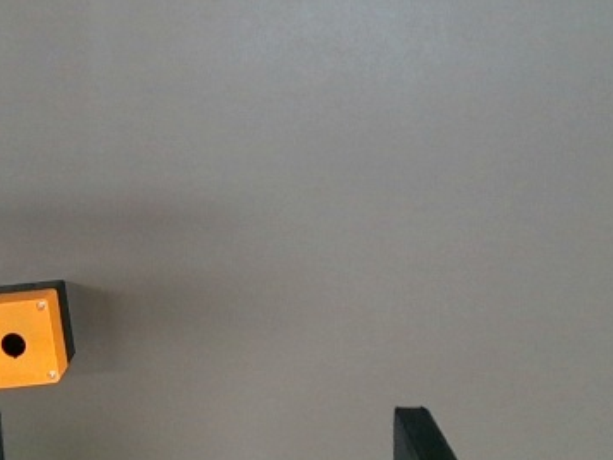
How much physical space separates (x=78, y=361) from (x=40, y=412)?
0.217 feet

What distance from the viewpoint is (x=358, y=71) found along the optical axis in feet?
2.01

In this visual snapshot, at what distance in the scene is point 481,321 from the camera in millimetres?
675

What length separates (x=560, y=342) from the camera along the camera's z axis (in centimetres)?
68.9

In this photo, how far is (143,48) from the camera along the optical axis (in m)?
0.59

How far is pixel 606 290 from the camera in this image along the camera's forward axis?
2.238ft

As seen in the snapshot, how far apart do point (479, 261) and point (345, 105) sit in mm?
200

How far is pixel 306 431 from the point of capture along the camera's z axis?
68.0 centimetres

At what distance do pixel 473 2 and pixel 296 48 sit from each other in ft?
0.55

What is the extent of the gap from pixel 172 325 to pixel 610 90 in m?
0.47

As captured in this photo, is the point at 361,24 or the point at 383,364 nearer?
the point at 361,24

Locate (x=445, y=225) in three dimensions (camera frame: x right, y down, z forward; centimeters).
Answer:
(13.1, -0.5, 65.1)

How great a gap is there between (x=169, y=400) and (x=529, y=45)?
483 mm

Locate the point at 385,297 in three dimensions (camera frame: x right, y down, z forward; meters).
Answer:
(0.075, 0.064, 0.660)

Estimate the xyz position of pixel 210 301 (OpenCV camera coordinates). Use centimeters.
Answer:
(-9.3, 6.8, 64.2)

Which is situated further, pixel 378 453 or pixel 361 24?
pixel 378 453

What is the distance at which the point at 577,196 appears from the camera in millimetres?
659

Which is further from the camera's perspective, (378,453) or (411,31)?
(378,453)

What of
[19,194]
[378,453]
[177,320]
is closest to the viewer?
[19,194]

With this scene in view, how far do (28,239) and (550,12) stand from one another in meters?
0.53

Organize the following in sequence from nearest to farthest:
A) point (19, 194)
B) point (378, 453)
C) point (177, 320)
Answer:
point (19, 194), point (177, 320), point (378, 453)

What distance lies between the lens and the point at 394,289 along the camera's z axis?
65.9cm

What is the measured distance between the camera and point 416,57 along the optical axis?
615mm
